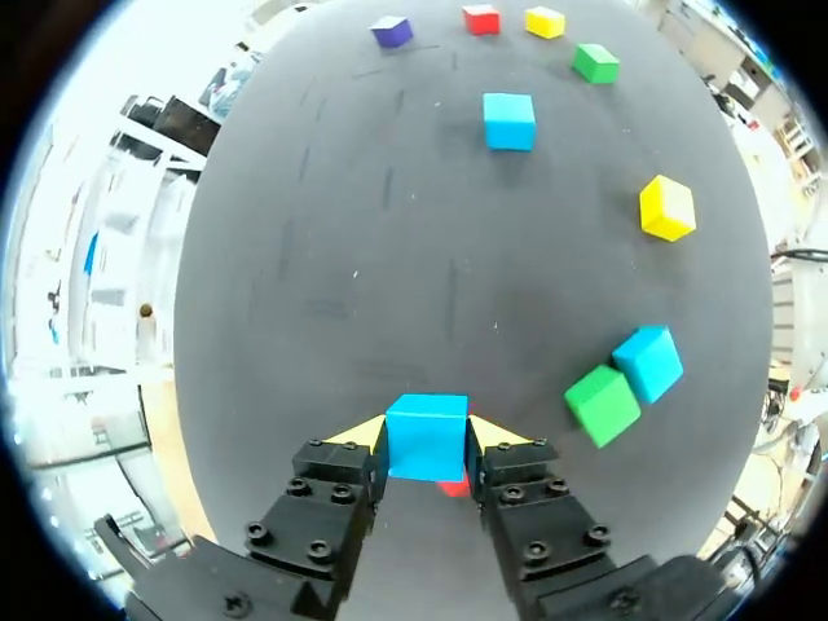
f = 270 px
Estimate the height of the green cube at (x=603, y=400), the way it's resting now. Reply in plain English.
I'd say 2.9 cm.
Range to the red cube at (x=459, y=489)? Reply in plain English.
Looks like 12.5 cm.
